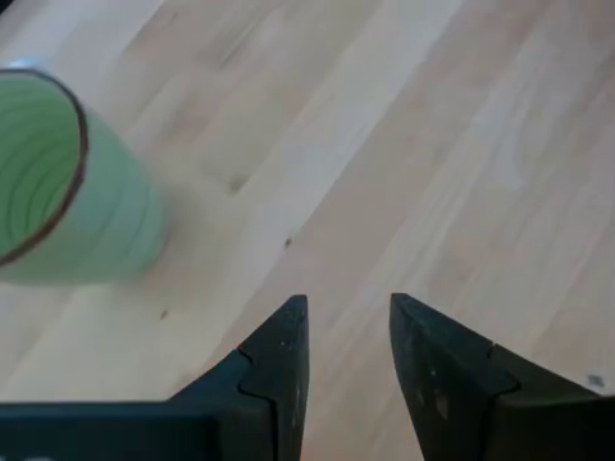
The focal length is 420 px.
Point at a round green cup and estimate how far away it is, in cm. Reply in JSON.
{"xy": [28, 202], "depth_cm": 22.5}
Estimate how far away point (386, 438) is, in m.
0.211
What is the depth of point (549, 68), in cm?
25.2
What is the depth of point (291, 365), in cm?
7.1
